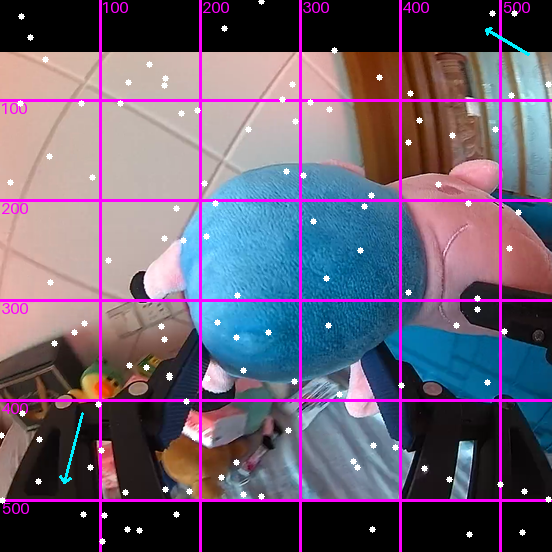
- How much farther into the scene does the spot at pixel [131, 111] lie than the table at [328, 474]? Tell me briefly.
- Estimated 5.5 inches.
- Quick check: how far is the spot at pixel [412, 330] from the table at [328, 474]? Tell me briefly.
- Roughly 10.1 inches.
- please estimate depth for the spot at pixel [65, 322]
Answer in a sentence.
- Its depth is about 20.8 inches.
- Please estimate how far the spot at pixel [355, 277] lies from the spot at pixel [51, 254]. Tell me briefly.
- About 26.7 inches.
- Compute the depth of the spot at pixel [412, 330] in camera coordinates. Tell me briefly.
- Roughly 11.5 inches from the viewpoint.
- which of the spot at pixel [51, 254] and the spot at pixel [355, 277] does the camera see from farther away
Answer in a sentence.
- The spot at pixel [51, 254] is deeper.
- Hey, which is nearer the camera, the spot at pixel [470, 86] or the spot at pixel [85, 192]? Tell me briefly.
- Going with the spot at pixel [85, 192].
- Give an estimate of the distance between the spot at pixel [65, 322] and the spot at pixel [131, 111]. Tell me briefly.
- Close to 20.9 inches.
